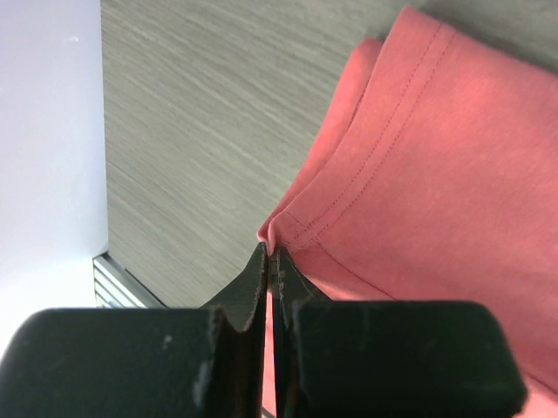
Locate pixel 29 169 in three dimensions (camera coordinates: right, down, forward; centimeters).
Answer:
(-22.2, -3.7, 30.0)

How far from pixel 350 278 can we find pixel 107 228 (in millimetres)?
316

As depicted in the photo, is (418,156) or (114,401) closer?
(114,401)

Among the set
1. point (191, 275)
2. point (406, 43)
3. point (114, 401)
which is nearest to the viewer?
point (114, 401)

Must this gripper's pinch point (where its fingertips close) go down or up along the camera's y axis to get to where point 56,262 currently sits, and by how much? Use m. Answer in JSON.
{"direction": "down", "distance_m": 0.042}

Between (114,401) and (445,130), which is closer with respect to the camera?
(114,401)

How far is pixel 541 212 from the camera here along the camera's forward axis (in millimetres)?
142

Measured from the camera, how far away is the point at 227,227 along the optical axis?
269 millimetres

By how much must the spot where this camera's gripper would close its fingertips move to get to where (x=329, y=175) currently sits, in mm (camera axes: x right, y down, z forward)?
(29, -37, 29)

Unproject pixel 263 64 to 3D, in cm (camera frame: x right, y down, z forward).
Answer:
(-0.9, -8.3, 19.3)

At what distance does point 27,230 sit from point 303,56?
1.060 ft

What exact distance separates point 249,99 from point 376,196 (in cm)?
9.7

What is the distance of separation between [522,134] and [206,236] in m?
0.227

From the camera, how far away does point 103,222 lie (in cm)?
39.1

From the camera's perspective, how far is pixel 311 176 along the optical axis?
18.4 cm

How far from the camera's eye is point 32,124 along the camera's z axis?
28.0cm

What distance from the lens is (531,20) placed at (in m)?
0.124

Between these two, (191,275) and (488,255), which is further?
(191,275)

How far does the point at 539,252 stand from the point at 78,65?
33.6 centimetres

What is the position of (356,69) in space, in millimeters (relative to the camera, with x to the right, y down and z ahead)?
(36, -66, 158)

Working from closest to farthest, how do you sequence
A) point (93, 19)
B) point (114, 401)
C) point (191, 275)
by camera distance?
1. point (114, 401)
2. point (93, 19)
3. point (191, 275)

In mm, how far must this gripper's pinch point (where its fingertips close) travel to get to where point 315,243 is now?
43

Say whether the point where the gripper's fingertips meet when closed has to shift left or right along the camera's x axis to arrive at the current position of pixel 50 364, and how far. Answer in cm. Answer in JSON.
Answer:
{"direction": "left", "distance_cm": 1.7}

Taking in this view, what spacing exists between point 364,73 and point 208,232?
0.590ft

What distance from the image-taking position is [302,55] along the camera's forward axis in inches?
7.01

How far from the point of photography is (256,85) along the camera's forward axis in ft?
0.660

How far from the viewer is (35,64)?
0.257 m
